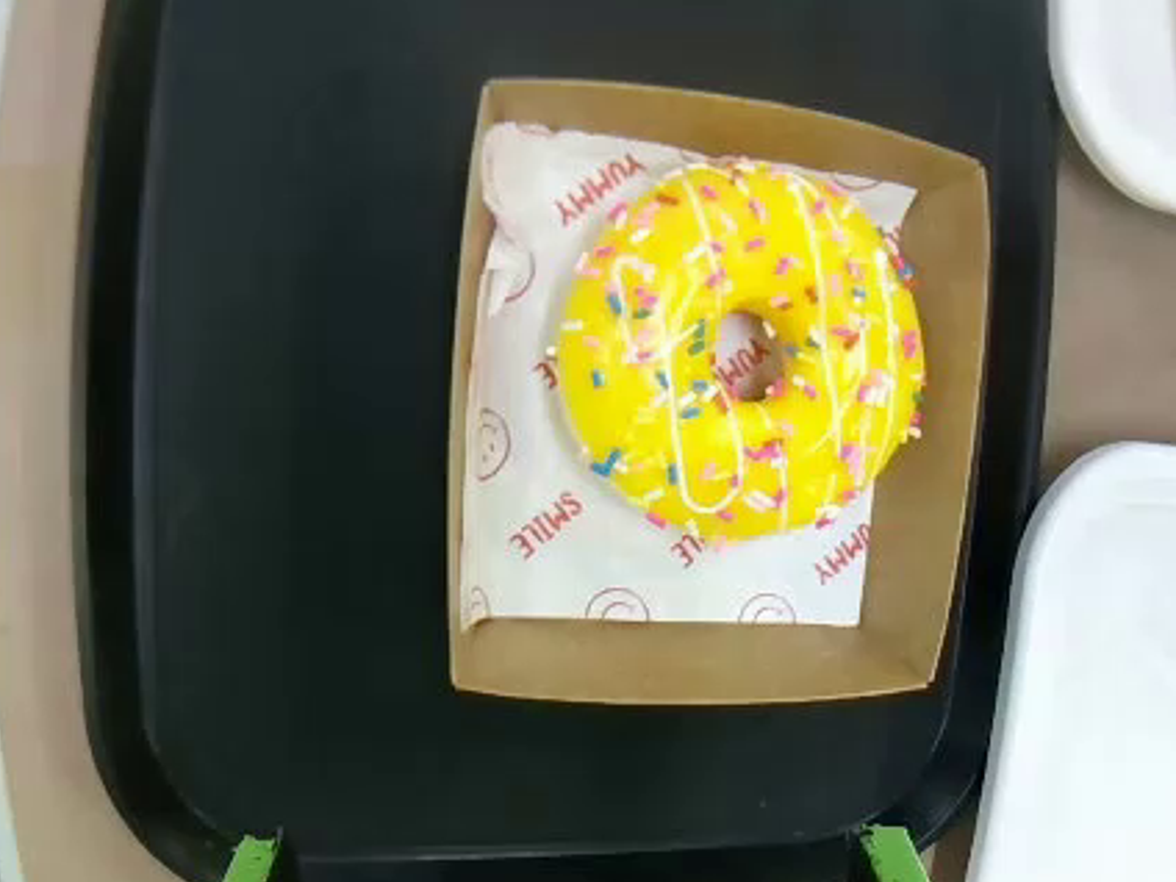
Toward the black plastic tray at (314, 12): must the yellow donut at (758, 239) shift left or right in the frame? Answer: left
Is the yellow donut at (758, 239) slimmer than 20 cm? Answer: yep
In the image, to move the black plastic tray at (314, 12) to the yellow donut at (758, 239), is the direction down or up? Answer: down
